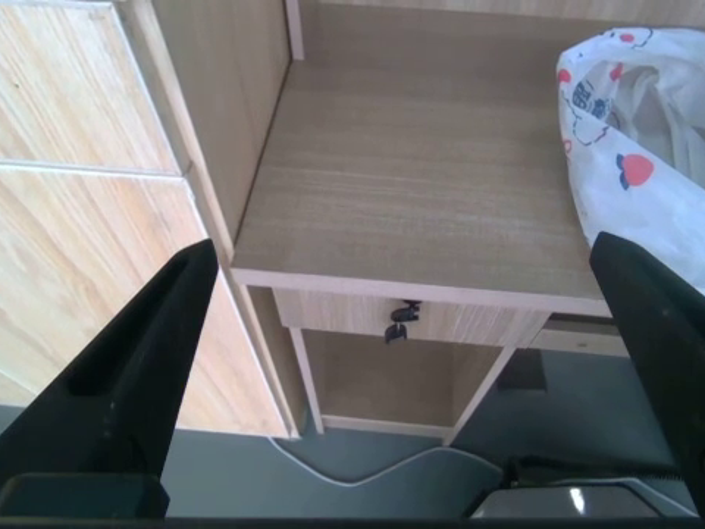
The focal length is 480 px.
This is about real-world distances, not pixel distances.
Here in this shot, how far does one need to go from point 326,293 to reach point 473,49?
0.407 metres

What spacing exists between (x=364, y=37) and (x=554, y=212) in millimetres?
360

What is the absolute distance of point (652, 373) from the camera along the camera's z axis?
10.2cm

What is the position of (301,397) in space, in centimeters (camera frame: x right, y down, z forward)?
(-9.5, 26.0, 93.1)

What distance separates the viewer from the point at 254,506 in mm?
973

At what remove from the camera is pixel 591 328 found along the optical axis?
0.526 metres

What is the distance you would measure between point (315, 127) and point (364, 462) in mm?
746

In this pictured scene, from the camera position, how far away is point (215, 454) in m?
1.030

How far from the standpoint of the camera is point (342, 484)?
0.994 meters

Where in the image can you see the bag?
[664,147]

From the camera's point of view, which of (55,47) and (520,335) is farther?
(520,335)

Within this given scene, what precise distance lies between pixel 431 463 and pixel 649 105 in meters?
0.781

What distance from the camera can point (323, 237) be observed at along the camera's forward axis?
0.466 metres

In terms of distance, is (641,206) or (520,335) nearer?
(641,206)

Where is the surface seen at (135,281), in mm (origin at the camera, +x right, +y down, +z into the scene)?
(-219, 18, 493)

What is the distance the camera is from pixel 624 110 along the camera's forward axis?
56.8 centimetres

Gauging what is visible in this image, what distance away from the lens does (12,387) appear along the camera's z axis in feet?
3.065

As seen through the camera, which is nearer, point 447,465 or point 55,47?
point 55,47
